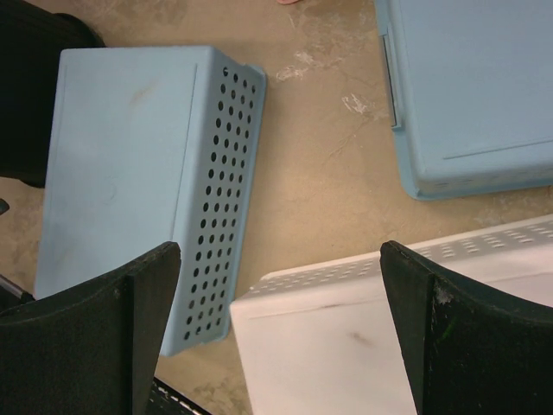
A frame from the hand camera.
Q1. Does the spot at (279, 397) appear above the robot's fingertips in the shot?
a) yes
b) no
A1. b

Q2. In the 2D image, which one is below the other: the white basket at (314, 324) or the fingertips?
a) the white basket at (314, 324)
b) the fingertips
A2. a

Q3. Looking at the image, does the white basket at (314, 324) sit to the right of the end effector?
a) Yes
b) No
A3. a

